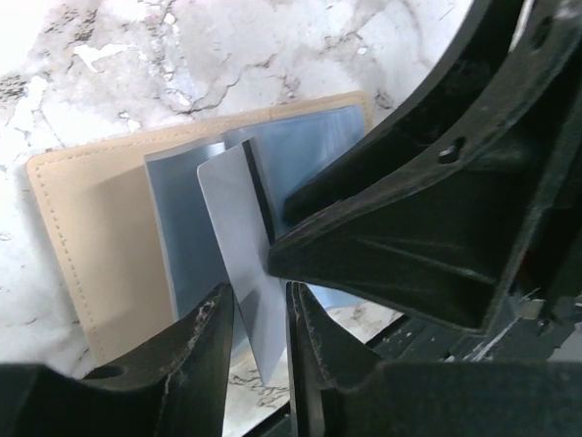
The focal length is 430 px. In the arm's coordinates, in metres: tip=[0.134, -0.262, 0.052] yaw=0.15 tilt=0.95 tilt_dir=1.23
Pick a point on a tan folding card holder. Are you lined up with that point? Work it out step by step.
Tan folding card holder: pixel (89, 179)
Where the gripper would land if it went straight down: (211, 275)
Offset right in the image ≈ -0.048 m
Offset up in the image ≈ 0.040 m
Image right, in the arm's axes = (cos(yaw), sin(yaw)) = (cos(0.15), sin(0.15)) = (0.989, 0.149)
Image up, in the arm's axes = (-sin(yaw), cos(yaw)) = (-0.149, 0.989)
Move = offset right × image right + offset up × image up = -0.048 × (0.989, 0.149) + 0.040 × (-0.149, 0.989) = (-0.053, 0.032) m
Goal = tip + move = (0.134, -0.262) + (-0.053, 0.032) = (0.081, -0.230) m
Distance to move = √((-0.053)² + 0.032²) = 0.062 m
Lined up (within 0.02 m)? 0.062 ≥ 0.02, so no
